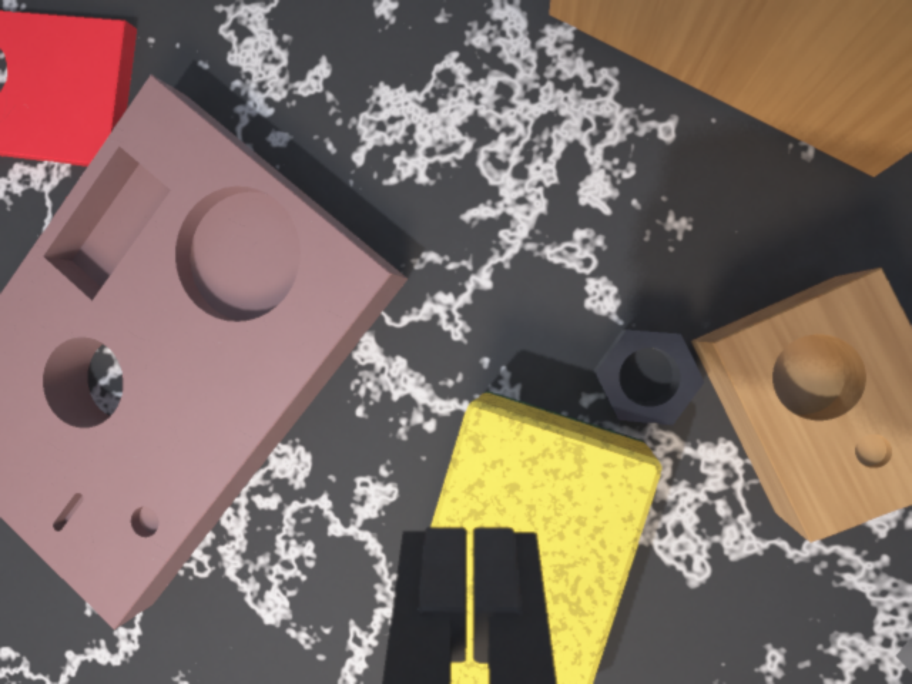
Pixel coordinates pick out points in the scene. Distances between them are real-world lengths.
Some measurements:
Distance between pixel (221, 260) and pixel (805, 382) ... 220 mm
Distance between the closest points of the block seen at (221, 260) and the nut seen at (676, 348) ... 82 mm
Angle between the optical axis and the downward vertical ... 10°
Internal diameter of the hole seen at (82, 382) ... 37 mm
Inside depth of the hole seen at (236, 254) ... 10 mm
